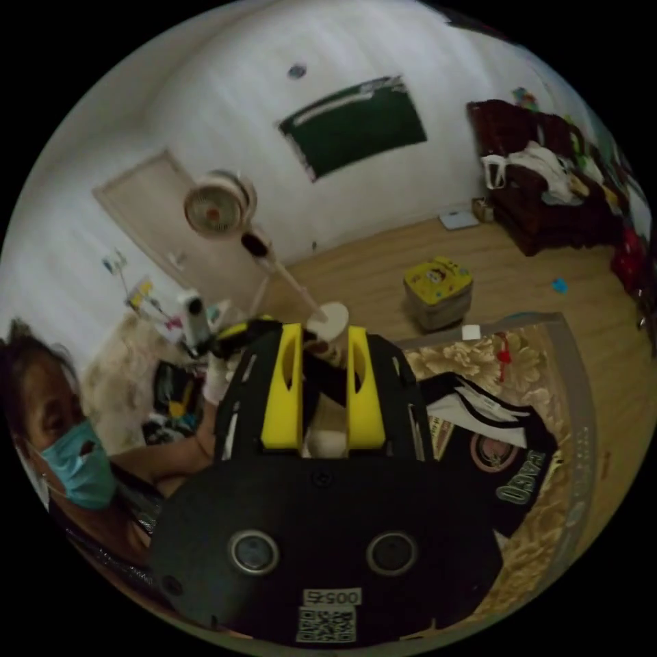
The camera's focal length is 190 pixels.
### Find the real distance, not the image one, between the standing fan at (221, 203) and the spot at pixel (259, 208).
[A] 1.53 m [B] 7.09 m [C] 3.29 m
A

### Could you estimate how far the standing fan at (221, 203) is from the camera?
[A] 0.68 m [B] 1.26 m
A

### Checking: how far is the spot at pixel (353, 207) from the spot at pixel (360, 297)?
[A] 1.10 m [B] 2.06 m
A

